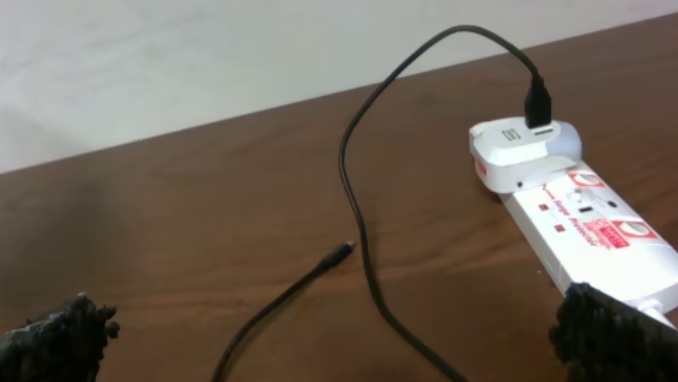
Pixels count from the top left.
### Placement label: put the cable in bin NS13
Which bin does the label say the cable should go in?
Bin NS13

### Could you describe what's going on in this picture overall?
A brown wooden surface meets a pale wall, with a white power strip on the right that has red printing on it. A white adapter is plugged into the strip, and a black cable runs from it, looping across the surface and out of the bottom of the view. Dark, rough-looking gripper tips show at the lower left and lower right edges.

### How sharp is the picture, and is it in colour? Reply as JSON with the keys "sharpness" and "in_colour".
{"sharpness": "slightly soft", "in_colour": true}

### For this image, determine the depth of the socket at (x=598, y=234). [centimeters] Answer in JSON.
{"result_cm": 28.5}

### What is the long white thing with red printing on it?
It's a power strip.

